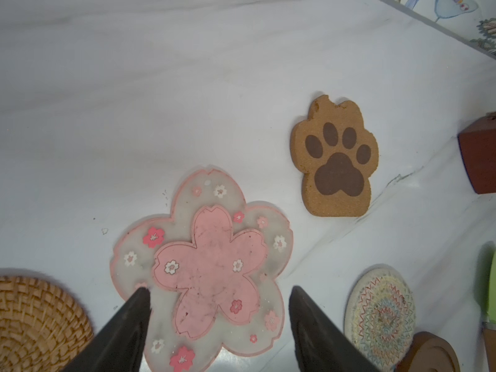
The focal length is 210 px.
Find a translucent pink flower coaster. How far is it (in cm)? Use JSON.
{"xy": [207, 256], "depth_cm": 17.5}
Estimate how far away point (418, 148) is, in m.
0.278
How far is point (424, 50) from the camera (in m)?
0.297
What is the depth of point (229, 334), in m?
0.178
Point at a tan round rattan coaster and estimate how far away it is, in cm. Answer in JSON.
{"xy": [11, 323], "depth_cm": 13.0}
